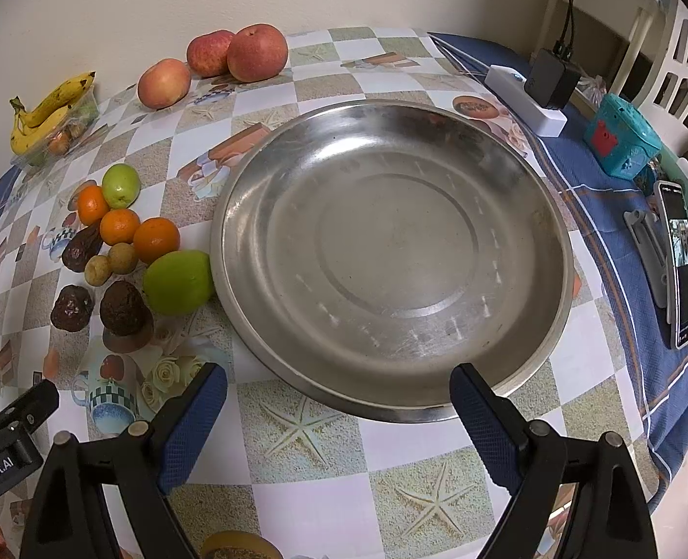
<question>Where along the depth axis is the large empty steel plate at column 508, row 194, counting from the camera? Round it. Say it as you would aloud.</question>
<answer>twenty-one centimetres</answer>
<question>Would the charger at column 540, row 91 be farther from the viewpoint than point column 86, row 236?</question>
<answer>yes</answer>
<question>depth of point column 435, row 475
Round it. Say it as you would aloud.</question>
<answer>fourteen centimetres</answer>
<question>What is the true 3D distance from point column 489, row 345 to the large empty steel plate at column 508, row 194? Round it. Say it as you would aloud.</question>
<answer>twelve centimetres</answer>
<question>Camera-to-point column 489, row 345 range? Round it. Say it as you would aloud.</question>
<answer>sixteen centimetres</answer>
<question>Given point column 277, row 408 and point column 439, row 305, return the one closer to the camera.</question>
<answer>point column 277, row 408</answer>
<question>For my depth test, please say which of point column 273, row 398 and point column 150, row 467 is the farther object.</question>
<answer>point column 273, row 398</answer>
